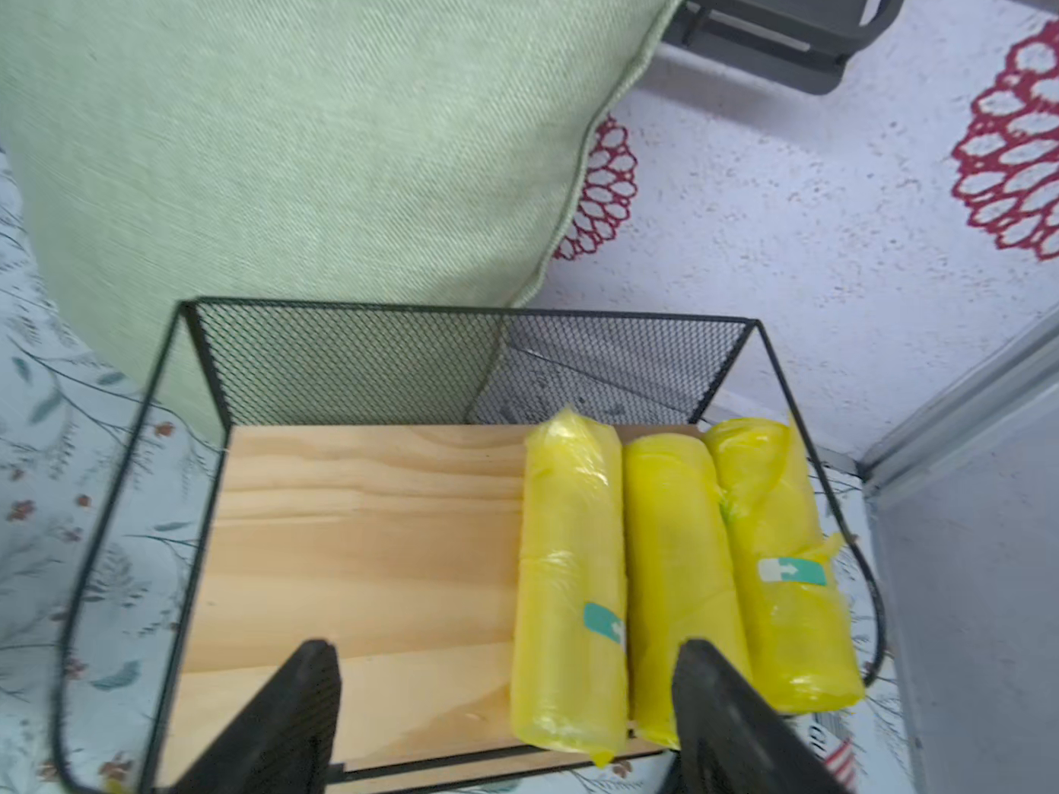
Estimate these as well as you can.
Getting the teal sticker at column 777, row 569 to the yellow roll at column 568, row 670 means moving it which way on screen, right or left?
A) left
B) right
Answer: A) left
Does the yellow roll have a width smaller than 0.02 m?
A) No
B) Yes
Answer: A) No
